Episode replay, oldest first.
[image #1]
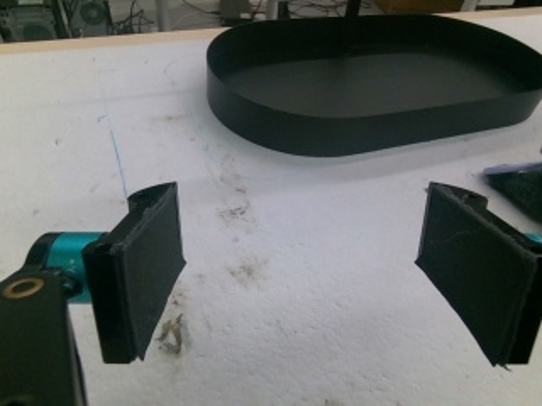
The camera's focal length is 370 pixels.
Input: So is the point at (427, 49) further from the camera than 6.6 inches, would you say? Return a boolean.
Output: true
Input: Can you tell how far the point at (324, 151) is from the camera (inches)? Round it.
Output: 9
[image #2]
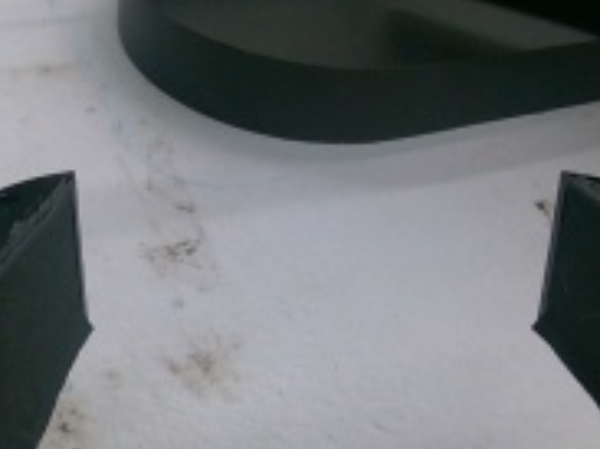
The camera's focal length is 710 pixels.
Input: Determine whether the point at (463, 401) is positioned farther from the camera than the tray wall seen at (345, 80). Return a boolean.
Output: false
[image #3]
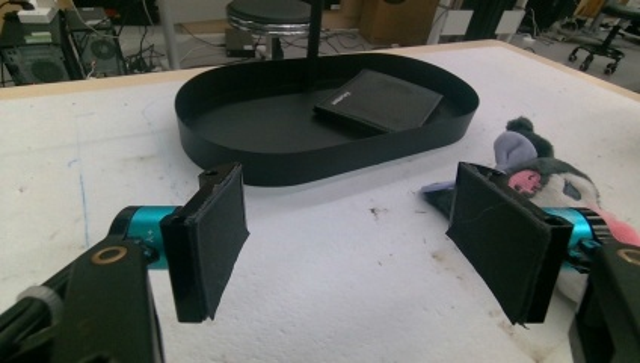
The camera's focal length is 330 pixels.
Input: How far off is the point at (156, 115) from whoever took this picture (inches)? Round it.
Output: 12
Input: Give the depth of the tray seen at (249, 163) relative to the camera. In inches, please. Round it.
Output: 9
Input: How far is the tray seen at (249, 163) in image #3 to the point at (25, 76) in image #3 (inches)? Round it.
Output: 52
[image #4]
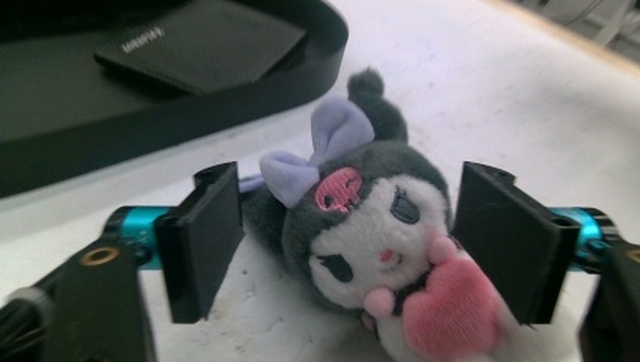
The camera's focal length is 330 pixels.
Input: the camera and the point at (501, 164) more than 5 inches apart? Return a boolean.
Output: true
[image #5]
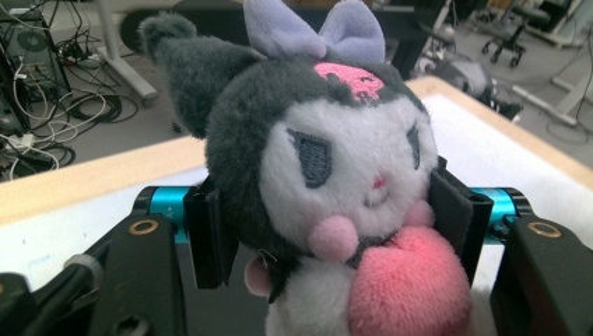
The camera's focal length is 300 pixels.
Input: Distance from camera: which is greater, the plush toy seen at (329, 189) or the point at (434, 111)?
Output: point at (434, 111)
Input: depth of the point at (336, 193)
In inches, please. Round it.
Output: 3
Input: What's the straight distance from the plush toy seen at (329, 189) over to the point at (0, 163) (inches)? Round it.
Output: 56
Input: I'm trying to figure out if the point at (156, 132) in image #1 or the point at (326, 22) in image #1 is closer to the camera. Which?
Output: point at (156, 132) in image #1
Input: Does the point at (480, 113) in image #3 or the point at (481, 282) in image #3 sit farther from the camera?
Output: point at (480, 113) in image #3
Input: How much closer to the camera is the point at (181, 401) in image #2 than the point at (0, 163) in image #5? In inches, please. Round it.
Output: 34
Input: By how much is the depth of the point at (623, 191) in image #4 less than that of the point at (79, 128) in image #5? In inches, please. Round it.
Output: 39
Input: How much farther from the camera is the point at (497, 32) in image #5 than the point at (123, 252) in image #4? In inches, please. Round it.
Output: 132
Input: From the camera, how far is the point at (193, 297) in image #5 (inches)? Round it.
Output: 10
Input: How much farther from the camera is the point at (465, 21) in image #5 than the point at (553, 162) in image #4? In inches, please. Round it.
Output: 136
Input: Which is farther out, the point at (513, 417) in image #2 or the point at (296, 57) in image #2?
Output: point at (296, 57) in image #2
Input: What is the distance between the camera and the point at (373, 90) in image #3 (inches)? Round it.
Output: 14
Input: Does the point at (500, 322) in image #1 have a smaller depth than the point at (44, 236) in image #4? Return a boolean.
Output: true
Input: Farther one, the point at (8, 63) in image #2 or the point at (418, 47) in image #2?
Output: point at (418, 47) in image #2
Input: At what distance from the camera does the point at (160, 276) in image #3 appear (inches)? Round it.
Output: 7
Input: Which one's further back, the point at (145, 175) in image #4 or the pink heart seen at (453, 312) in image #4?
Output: point at (145, 175) in image #4
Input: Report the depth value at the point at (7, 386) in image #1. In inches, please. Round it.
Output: 2
